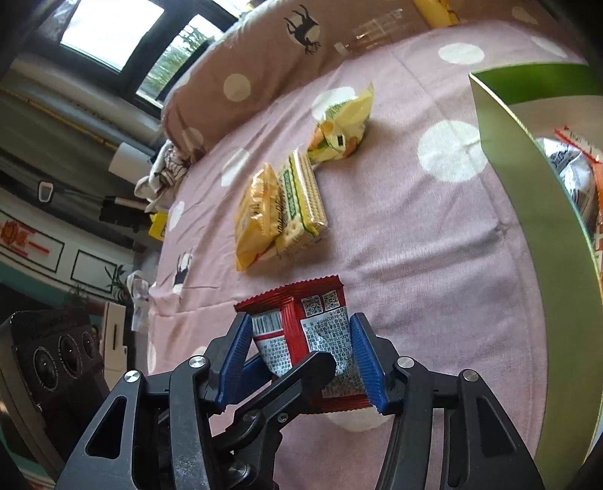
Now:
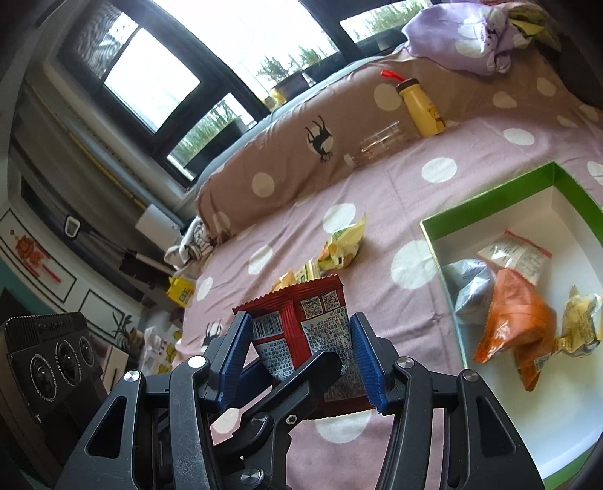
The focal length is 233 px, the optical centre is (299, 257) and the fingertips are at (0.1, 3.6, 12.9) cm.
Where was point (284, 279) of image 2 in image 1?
[260, 177]
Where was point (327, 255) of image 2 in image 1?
[320, 140]
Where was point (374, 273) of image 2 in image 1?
[392, 161]
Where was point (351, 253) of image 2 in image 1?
[355, 137]
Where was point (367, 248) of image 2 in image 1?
[377, 130]
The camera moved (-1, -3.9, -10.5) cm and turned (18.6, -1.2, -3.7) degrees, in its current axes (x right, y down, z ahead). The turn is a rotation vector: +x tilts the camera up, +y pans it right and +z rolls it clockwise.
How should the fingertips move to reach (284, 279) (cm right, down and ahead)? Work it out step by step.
In image 1: (260, 177)
Lens distortion: too large to triangulate
Estimated depth ≈ 34.1 cm
Right of the camera = (x − centre x) × depth / focal length = (284 − 299) × 34.1 / 233 = -2.2 cm
Down from the camera = (y − centre y) × depth / focal length = (279 − 257) × 34.1 / 233 = 3.2 cm
Offset = (right, down, depth) − fingertips = (-2.2, 3.2, 34.1) − (0.1, 3.6, 12.9) = (-2.3, -0.4, 21.2) cm
Is that point where the fingertips would close? no
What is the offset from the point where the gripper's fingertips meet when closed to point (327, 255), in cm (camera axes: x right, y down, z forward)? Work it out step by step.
In image 1: (320, 140)
Lens distortion: too large to triangulate
Estimated depth ≈ 34.7 cm
Right of the camera = (x − centre x) × depth / focal length = (327 − 299) × 34.7 / 233 = 4.2 cm
Down from the camera = (y − centre y) × depth / focal length = (255 − 257) × 34.7 / 233 = -0.3 cm
Offset = (right, down, depth) − fingertips = (4.2, -0.3, 34.7) − (0.1, 3.6, 12.9) = (4.1, -3.9, 21.8) cm
Is that point where the fingertips would close? no
